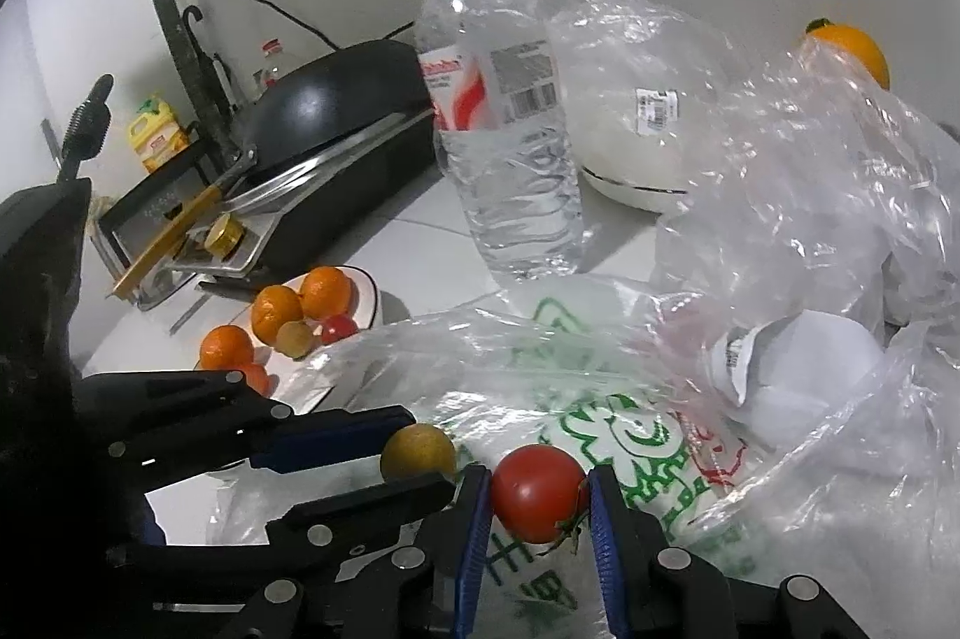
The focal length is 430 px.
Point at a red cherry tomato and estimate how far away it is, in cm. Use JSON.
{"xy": [534, 488], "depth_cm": 10.9}
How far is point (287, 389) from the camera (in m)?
0.169
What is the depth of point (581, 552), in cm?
15.3
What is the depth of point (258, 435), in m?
0.119
